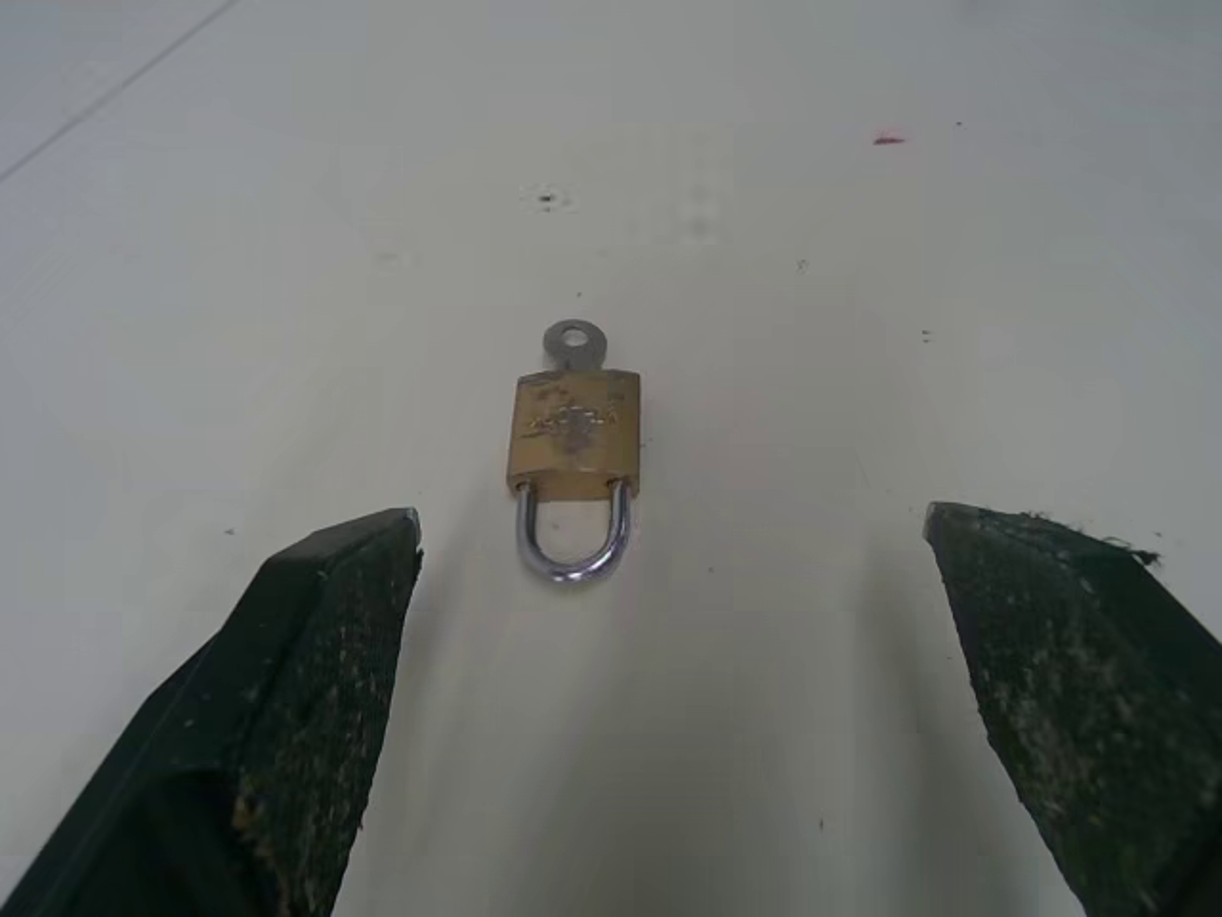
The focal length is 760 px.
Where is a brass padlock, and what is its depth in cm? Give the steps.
Location: (575, 438)
Edges: (510, 450), (638, 450)
Span in pixels = 638 - 510 = 128 px
Physical span ~ 2.3 cm
Distance from the camera = focal length * physical span / span in pixels = 760 * 2.3 / 128 = 13.7 cm
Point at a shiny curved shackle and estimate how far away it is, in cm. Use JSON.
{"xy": [604, 558], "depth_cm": 13.0}
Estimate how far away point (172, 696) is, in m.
0.067
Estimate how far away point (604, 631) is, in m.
0.126
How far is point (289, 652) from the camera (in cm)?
6.5
